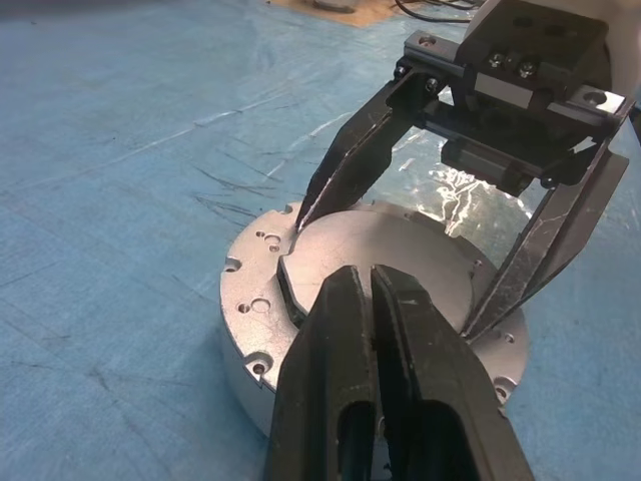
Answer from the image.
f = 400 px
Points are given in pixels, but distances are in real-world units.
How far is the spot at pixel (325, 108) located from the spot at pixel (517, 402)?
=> 24.7 cm
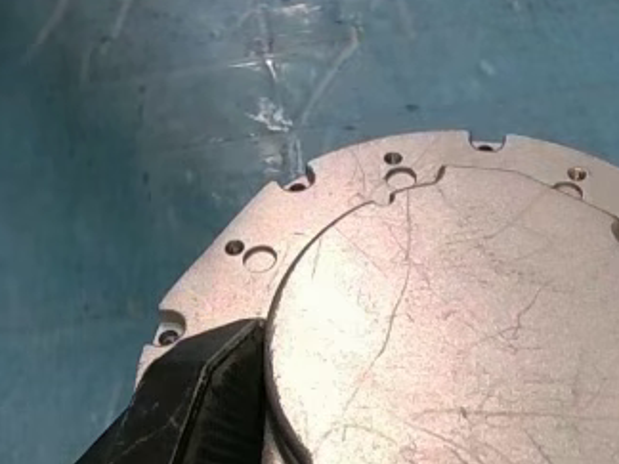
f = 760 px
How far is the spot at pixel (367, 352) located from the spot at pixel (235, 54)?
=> 13.3 cm
